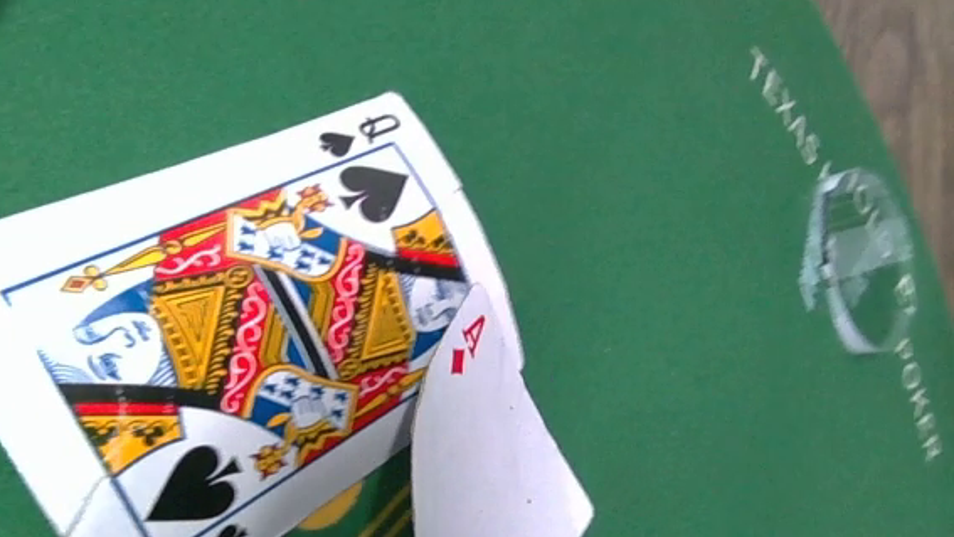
I'm curious how long the card deck at (192, 345) is. Roughly is fine. Tell me briefly.

That's around 3 inches.

How far is the card deck at (192, 345) from where the picture was taken? Roughly is fine. Tell me briefly.

4 inches or so.

How broad is the card deck at (192, 345)? Roughly is fine. Tell me briefly.

Approximately 2 inches.

